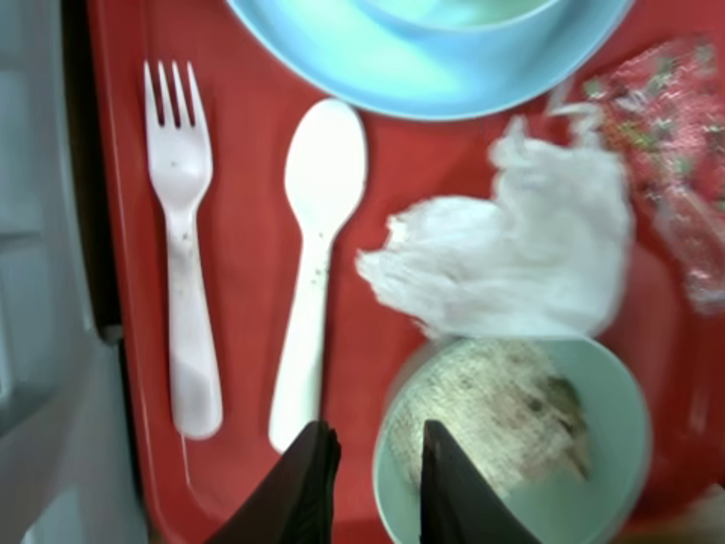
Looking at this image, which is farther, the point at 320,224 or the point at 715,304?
the point at 715,304

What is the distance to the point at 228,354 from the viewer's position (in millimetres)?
226

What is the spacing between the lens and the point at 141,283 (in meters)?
0.21

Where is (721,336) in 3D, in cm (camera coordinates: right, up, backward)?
(18.7, -3.3, -24.6)

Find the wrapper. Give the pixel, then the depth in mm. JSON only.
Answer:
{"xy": [681, 166], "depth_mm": 227}

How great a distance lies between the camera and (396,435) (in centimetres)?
23.2

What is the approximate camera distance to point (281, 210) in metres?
0.22

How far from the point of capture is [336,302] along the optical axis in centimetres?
22.6

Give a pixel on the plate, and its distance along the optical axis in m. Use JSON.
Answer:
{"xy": [423, 61], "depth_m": 0.202}

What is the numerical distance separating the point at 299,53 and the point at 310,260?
0.08 meters

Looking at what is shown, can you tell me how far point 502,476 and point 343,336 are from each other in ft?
0.34

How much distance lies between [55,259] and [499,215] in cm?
16.3

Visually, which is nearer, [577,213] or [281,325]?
[577,213]

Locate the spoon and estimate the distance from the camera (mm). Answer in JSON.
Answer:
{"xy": [311, 259], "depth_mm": 218}

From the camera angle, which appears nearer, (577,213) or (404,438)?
(577,213)

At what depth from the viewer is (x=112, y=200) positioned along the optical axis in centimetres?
19.3

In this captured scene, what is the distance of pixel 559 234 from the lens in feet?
0.61

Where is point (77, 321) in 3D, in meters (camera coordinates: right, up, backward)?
(-0.102, -0.018, -0.178)

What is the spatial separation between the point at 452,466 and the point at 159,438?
188mm

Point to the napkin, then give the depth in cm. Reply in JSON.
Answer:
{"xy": [515, 241], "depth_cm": 19.3}

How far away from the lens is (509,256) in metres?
0.19
